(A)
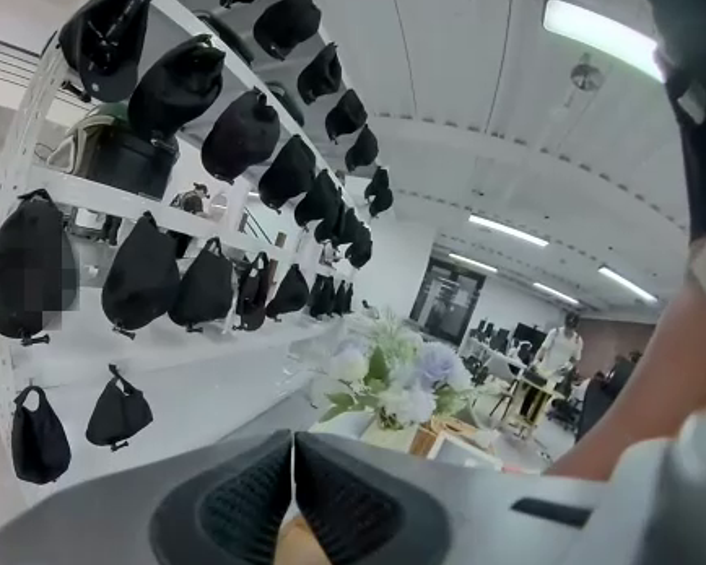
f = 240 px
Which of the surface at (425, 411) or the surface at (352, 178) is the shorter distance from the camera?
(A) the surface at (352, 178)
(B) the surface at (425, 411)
B
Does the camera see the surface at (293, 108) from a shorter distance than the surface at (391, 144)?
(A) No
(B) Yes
B
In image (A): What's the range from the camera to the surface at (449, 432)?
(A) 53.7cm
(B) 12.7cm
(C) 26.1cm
A
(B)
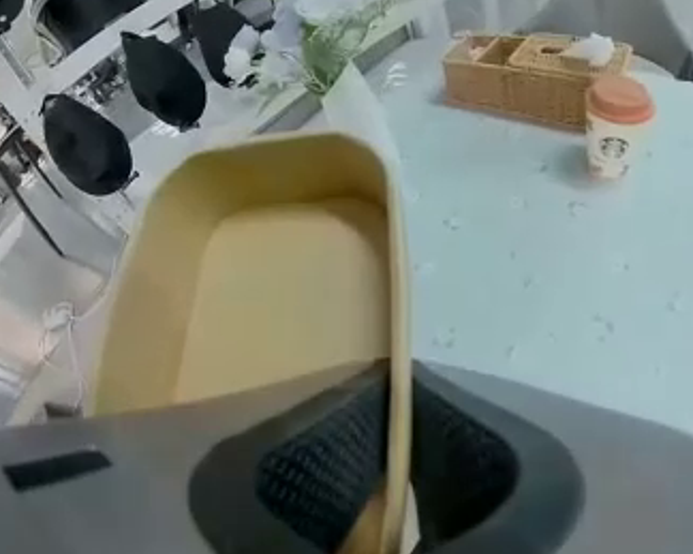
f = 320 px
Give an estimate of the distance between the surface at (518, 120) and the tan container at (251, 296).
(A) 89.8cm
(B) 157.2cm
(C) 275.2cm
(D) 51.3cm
D
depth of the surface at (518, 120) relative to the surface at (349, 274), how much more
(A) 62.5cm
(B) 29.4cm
B
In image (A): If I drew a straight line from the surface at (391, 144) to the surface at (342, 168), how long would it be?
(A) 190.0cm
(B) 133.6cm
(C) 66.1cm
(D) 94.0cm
A
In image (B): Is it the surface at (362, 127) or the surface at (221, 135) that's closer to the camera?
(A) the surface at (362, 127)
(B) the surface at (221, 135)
A
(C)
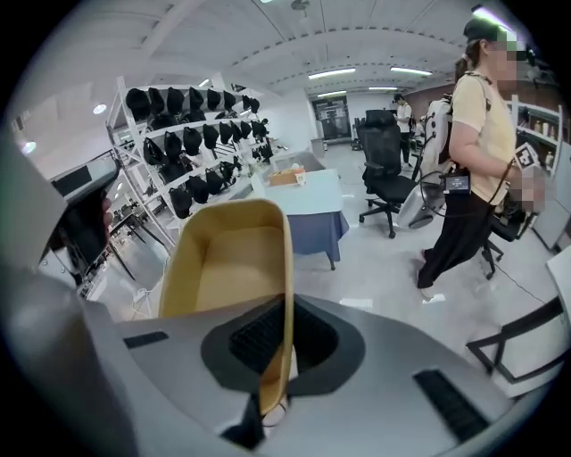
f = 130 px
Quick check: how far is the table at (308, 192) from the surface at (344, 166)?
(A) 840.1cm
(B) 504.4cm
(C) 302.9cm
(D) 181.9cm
C
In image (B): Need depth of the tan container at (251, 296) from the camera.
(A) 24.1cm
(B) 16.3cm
B
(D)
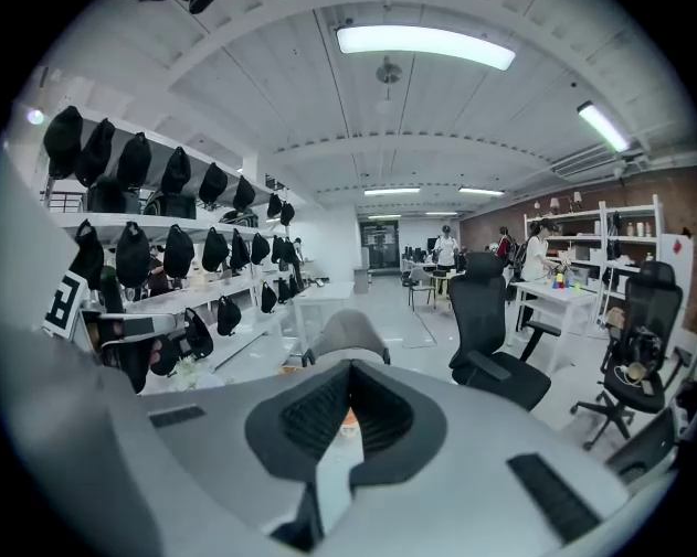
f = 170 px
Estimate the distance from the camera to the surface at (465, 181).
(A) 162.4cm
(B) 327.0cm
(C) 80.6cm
B
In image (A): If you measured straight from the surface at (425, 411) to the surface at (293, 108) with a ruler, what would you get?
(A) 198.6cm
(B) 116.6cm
B
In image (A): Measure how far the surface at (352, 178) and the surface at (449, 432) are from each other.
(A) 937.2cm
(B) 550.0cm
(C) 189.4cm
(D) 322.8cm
C
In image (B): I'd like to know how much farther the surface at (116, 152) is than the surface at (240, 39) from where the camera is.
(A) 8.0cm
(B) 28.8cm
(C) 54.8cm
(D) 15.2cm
B
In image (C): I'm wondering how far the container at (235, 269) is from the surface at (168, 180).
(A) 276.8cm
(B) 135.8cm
B
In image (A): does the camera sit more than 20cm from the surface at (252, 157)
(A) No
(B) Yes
B
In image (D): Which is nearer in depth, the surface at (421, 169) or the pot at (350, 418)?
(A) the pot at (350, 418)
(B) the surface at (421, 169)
A
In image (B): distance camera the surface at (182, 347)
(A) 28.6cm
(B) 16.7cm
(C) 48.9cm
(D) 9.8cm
B
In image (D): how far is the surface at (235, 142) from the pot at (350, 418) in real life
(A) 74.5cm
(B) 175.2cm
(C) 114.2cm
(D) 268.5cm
D
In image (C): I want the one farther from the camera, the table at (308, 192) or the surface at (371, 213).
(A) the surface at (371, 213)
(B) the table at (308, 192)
A
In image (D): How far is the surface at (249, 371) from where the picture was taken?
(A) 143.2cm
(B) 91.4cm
A
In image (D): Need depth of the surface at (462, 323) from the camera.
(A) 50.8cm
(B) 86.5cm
B
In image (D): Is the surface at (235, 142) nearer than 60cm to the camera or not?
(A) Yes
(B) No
B
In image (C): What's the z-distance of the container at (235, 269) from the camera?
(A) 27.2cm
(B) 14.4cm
B
